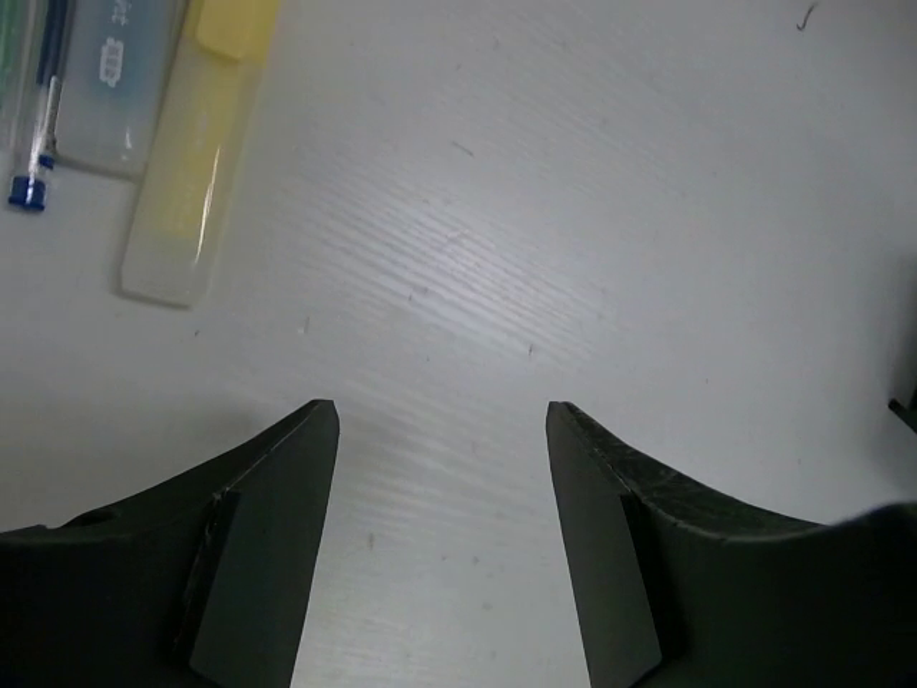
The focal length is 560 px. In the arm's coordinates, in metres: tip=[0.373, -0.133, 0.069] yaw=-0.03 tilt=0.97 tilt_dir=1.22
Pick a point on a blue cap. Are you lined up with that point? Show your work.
Blue cap: at (26, 194)
Going straight down, the gripper lands at: (381, 399)
Error right in the picture ≈ -0.103 m
Error up in the picture ≈ 0.061 m
Picture right, in the arm's axes = (cos(yaw), sin(yaw)) = (cos(-0.03), sin(-0.03)) = (1.000, -0.030)
Picture up, in the arm's axes = (-sin(yaw), cos(yaw)) = (0.030, 1.000)
Move = error right × picture right + error up × picture up = -0.103 × (1.000, -0.030) + 0.061 × (0.030, 1.000) = (-0.101, 0.064) m
New position = tip + move = (0.373, -0.133) + (-0.101, 0.064) = (0.272, -0.069) m
Length of the move = √((-0.101)² + 0.064²) = 0.120 m
Lined up (within 0.02 m)? 0.120 ≥ 0.02, so no
